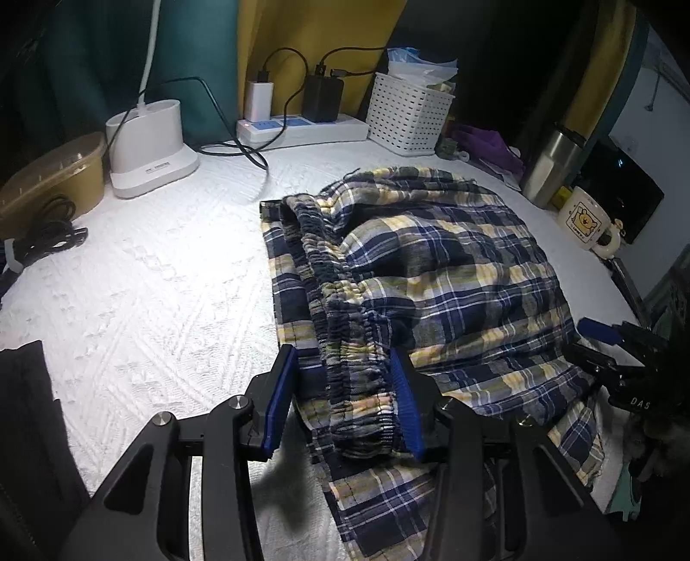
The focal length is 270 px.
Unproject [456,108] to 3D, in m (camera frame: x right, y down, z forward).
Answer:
(0.238, -0.371, 0.427)

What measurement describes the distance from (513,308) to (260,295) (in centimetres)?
16.0

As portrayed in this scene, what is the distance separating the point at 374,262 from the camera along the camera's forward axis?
0.124m

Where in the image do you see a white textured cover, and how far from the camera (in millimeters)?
(151, 281), 139 millimeters

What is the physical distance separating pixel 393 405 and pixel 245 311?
0.095 metres

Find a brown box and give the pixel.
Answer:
[52, 173]

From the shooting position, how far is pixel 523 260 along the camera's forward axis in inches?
6.92

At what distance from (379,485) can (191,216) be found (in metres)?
0.221

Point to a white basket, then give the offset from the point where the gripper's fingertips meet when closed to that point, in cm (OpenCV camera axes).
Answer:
(410,112), offset (9.2, -26.9, 16.5)

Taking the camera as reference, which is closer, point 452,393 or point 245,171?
point 452,393

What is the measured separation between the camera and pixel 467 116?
44.7 centimetres

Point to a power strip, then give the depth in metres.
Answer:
(302, 127), 0.292 metres

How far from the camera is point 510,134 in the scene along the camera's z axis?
1.797ft

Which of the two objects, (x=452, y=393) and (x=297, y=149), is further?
(x=297, y=149)

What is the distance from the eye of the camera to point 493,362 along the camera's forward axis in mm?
132

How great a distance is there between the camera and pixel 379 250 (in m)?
0.126

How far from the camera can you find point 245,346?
131 mm

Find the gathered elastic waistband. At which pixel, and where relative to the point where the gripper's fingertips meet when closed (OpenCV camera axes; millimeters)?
[358,345], offset (7, -10, -24)

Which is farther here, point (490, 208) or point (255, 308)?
point (490, 208)

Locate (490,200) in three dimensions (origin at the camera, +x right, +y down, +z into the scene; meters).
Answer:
(0.144, -0.082, 0.219)

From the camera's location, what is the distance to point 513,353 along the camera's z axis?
5.40 inches

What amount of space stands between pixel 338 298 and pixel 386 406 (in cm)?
4.9

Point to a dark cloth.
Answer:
(26,410)
